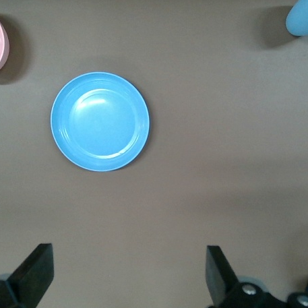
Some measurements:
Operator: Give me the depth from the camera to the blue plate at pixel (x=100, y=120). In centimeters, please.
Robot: ~54.0 centimeters.
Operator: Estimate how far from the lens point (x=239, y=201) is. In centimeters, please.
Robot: ~57.6 centimeters.
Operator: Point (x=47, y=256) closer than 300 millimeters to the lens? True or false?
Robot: True.
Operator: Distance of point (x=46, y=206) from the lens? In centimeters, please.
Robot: ~57.5 centimeters.
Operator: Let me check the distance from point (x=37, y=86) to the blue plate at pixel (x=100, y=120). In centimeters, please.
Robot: ~14.8 centimeters.
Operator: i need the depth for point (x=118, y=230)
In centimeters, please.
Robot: ~58.5 centimeters.
